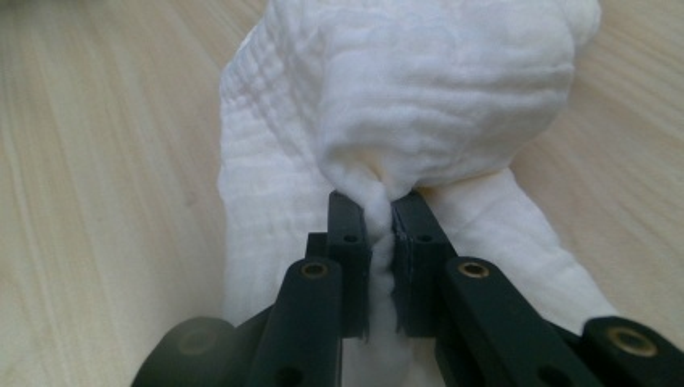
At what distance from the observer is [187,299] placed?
0.120 m

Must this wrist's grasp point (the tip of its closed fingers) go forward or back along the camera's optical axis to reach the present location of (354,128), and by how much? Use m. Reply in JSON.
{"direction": "back", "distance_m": 0.023}

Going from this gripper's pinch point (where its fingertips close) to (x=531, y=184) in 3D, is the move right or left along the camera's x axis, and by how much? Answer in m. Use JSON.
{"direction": "right", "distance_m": 0.042}

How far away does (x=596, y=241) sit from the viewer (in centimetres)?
10.1

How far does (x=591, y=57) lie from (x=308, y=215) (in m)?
0.119

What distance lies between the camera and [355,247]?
0.074 meters

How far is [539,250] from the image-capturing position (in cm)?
8.2

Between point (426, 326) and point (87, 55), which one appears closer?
point (426, 326)

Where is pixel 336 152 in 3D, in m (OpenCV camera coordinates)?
(-0.001, -0.011, 0.093)

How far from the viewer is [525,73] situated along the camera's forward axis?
0.280 feet

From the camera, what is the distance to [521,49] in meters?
0.085

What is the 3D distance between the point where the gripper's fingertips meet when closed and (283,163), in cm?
3.2

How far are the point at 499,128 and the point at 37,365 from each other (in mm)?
168

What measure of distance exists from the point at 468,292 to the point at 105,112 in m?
0.189

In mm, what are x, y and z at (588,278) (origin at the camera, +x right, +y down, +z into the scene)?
(61, 21, 86)

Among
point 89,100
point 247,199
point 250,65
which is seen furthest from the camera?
point 89,100

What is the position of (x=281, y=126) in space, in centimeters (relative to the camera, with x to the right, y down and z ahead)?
(-2.1, -2.3, 12.2)

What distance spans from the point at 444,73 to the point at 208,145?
0.103 m

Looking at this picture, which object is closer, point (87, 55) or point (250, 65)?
point (250, 65)

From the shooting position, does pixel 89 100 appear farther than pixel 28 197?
Yes

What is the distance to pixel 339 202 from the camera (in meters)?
0.092

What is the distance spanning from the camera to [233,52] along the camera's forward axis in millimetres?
173

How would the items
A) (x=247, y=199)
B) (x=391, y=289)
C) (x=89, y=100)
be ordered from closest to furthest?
(x=391, y=289), (x=247, y=199), (x=89, y=100)

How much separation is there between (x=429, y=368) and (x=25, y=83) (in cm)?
25.9

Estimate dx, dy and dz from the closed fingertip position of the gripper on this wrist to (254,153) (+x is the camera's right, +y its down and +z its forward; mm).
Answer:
(-39, -20, 10)

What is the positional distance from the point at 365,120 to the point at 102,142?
142 millimetres

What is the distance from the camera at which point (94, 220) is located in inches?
5.70
